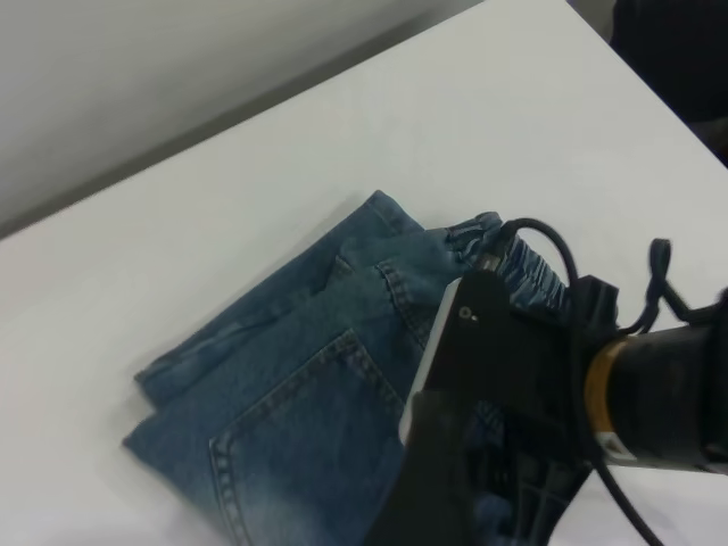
(1) From where the camera stands, is the waistband at pixel x=529, y=273 or point x=411, y=89 closer?
Solution: the waistband at pixel x=529, y=273
(2) Quick one: depth of point x=22, y=264?
Solution: 40.9cm
(3) Let me know how far beyond point x=172, y=457 point x=568, y=261 sits along the viewing direction.
Solution: 13.0cm
(4) Range to point x=76, y=407?
Solution: 38.0cm
